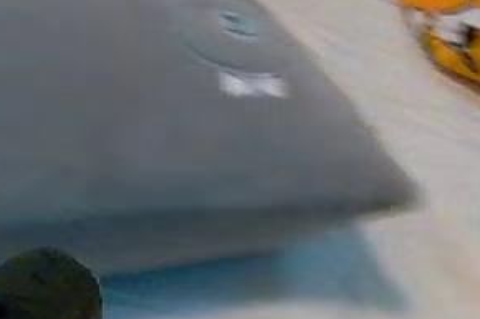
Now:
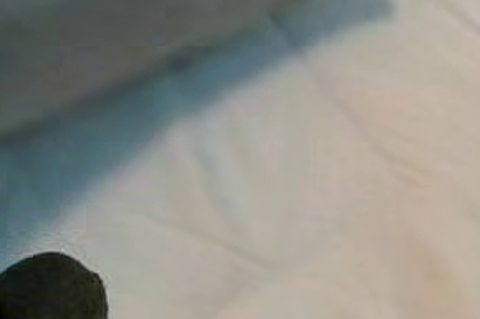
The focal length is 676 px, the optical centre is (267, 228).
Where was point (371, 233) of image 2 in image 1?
[415, 235]
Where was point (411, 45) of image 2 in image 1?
[414, 153]
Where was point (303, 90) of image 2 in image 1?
hidden
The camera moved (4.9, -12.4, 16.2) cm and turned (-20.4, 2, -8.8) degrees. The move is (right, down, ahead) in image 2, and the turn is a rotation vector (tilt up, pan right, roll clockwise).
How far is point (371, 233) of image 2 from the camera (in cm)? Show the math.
Same point in image 1: (415, 235)
Lens distortion: small
Corrected for the turn = (415, 235) rotated by (20.4, -2, 8.8) degrees = (414, 9)
Parallax in y = 9 - 233 = -224 px
Pixels from centre = 9 - 228 = -219 px
Depth = (focal length * move down - pixels from centre * move ahead) / parallax = (676 * (-12.4) - (-219) * 16.2) / (-224) = (-8382.4 - (-3547.8)) / (-224) = -4834.6 / (-224) = 21.6 cm
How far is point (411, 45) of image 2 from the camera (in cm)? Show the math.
Same point in image 1: (414, 153)
Lens distortion: small
Corrected for the turn = (414, 153) rotated by (20.4, -2, 8.8) degrees = (434, -84)
Parallax in y = -84 - 45 = -129 px
Pixels from centre = -84 - 228 = -312 px
Depth = (focal length * move down - pixels from centre * move ahead) / parallax = (676 * (-12.4) - (-312) * 16.2) / (-129) = (-8382.4 - (-5054.4)) / (-129) = -3328 / (-129) = 25.8 cm
